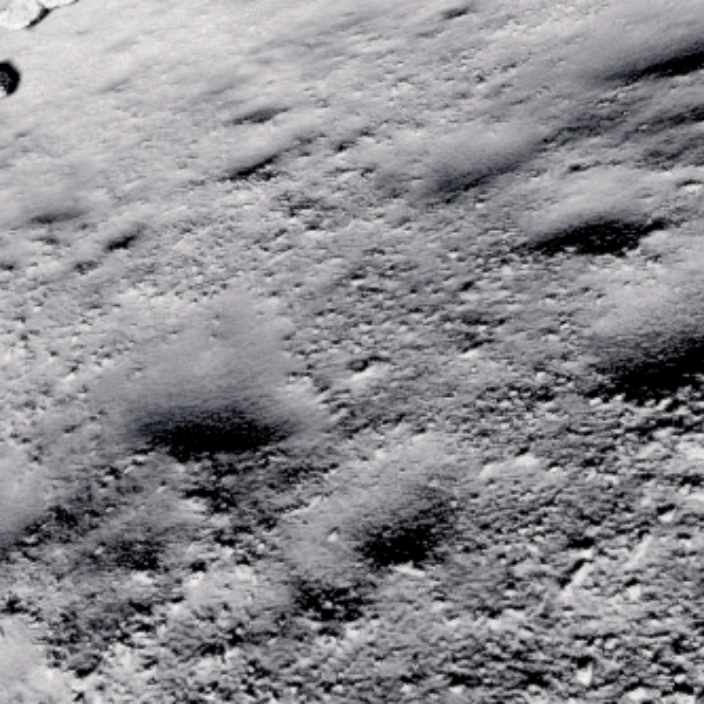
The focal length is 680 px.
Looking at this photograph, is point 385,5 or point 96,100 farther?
point 96,100

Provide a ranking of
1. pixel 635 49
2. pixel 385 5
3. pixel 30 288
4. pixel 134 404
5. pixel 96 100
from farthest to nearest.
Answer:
pixel 96 100 > pixel 385 5 > pixel 30 288 > pixel 635 49 > pixel 134 404

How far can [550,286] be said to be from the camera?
3687mm

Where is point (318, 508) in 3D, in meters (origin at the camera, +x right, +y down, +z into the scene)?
(-0.17, 0.70, 3.19)

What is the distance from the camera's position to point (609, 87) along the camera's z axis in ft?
16.2

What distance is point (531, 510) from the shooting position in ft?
9.24

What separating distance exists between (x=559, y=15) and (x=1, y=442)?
19.1ft

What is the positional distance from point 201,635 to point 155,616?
0.29 meters

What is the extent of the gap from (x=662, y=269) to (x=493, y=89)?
281 cm

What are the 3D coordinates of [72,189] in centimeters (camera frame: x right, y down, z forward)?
(-307, -180, 701)

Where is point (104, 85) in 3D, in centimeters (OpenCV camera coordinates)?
(-350, -378, 894)

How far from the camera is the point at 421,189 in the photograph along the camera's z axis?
4.91m

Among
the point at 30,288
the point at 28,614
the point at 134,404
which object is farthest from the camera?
the point at 30,288

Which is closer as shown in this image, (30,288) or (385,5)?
(30,288)

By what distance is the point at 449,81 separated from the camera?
597 centimetres

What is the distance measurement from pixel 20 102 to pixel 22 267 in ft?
16.0

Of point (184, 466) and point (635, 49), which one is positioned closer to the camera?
point (184, 466)

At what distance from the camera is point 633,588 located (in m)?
2.48

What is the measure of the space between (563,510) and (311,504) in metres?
1.10

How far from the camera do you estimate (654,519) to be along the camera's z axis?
2.63 metres

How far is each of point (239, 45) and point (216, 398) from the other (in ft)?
20.0

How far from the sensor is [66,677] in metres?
3.04

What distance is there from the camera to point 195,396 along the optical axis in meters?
4.13
